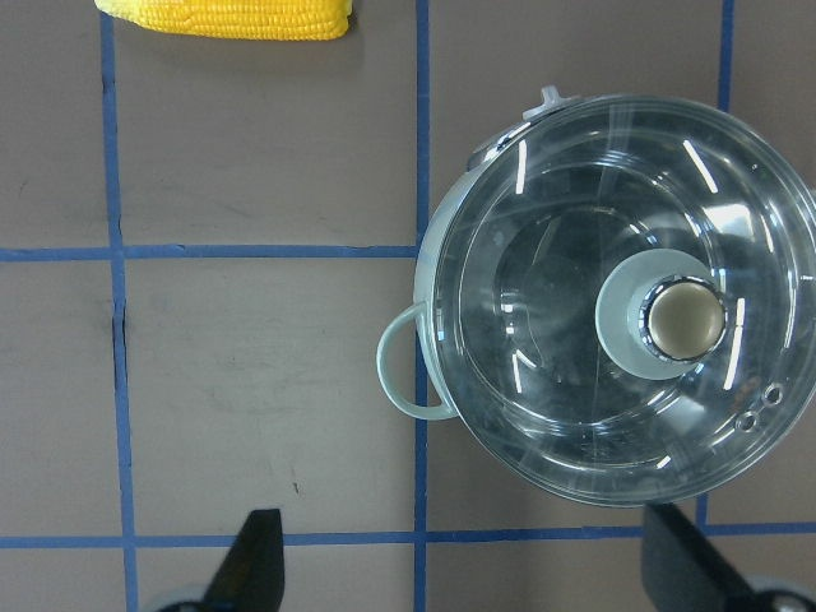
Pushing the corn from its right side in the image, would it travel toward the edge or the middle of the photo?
the edge
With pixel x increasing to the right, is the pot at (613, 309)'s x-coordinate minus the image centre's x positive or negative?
positive
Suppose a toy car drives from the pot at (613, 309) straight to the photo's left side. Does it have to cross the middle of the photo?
yes
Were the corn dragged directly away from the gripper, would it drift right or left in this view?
left
